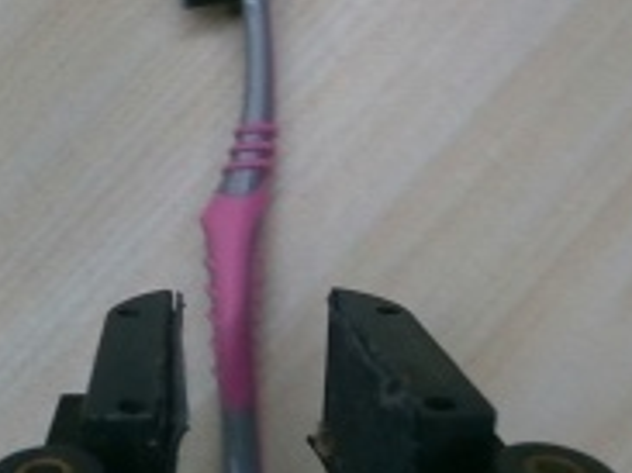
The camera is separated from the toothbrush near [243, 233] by 14 centimetres.
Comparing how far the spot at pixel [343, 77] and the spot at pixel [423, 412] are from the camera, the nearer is the spot at pixel [423, 412].
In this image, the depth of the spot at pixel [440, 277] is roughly 14 centimetres.
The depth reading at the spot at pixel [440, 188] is 14 centimetres.
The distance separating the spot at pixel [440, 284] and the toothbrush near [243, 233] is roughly 4 centimetres.
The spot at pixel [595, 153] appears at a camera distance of 15 centimetres.
